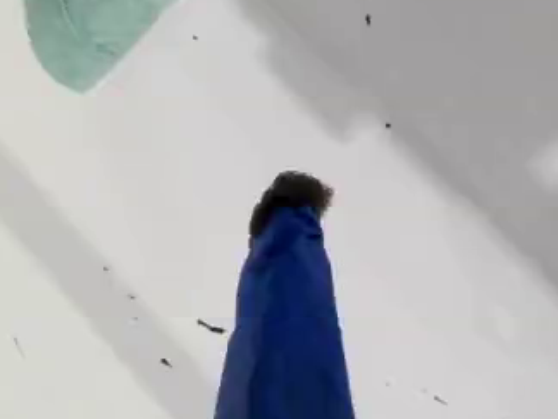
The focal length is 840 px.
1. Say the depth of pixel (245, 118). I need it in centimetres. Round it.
23 centimetres, roughly.
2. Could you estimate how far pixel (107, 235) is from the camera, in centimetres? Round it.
28 centimetres.
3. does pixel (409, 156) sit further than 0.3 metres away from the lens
Nope.
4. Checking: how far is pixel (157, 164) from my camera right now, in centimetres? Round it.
26 centimetres, roughly.
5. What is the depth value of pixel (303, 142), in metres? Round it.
Roughly 0.23 metres.
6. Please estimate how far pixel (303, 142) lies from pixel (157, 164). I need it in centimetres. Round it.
About 5 centimetres apart.
